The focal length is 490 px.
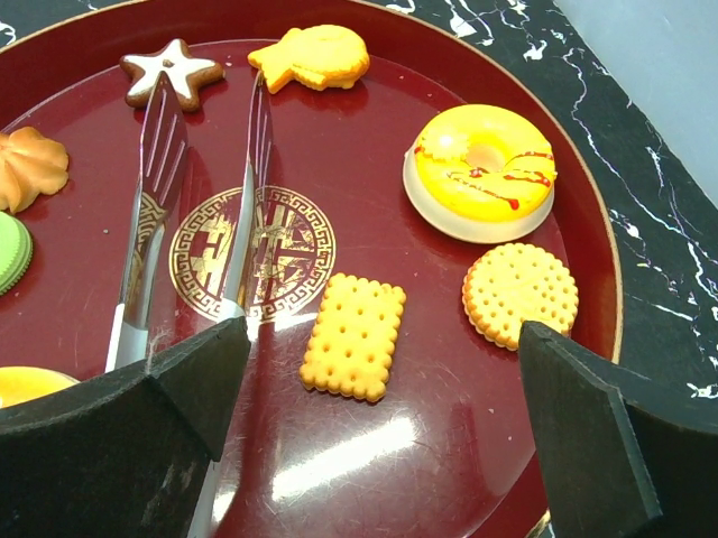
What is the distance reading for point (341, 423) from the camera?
18.2 cm

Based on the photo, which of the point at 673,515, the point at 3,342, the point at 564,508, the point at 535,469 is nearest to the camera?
the point at 673,515

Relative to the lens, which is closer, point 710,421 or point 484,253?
point 710,421

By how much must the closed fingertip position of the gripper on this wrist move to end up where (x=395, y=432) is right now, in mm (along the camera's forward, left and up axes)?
(31, -7, -42)

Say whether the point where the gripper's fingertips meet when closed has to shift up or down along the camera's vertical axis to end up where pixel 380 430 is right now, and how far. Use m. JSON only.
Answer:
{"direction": "down", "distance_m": 0.041}

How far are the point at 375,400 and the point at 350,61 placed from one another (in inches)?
6.76

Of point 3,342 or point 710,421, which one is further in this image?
point 3,342

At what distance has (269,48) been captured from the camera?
26.3cm

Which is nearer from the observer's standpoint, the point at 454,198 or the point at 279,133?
the point at 454,198

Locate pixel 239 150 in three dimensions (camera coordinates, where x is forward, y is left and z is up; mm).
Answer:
(244, 57, 58)

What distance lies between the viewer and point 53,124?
0.249 metres

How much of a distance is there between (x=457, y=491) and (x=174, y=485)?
103 mm

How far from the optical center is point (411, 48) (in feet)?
0.868

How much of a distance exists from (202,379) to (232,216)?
0.384 ft

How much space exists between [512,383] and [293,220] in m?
0.118

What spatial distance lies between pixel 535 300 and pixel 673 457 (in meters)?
0.135

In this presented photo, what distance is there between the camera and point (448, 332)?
0.199m

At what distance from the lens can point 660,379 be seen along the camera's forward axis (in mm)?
192

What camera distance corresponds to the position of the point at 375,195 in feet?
0.761

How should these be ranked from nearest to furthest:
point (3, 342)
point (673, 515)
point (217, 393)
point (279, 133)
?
point (673, 515), point (217, 393), point (3, 342), point (279, 133)

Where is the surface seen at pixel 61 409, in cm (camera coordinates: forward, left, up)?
(8.4, 4.9, -2.3)

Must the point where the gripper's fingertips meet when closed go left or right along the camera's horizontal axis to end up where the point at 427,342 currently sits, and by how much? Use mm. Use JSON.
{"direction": "right", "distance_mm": 22}

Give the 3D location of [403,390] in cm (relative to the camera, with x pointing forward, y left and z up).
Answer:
(18.8, -1.8, -4.7)

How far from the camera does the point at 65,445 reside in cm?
7.4

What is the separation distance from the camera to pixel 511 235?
0.668 ft

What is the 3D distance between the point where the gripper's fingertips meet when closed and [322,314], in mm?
48
